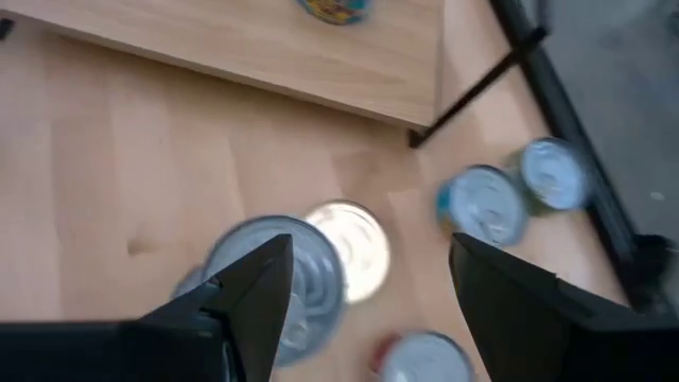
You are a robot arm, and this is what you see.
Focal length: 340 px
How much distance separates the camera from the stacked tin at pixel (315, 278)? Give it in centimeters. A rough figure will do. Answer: I'd estimate 21 centimeters.
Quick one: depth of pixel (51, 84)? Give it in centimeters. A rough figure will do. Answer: I'd say 30 centimeters.
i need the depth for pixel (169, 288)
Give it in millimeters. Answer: I'd estimate 279 millimeters.
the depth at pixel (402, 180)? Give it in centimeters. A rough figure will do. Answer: 36 centimeters or so.
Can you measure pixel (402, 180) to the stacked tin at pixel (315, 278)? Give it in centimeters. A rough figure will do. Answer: The distance is about 18 centimeters.
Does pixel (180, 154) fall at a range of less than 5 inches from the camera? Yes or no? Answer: no
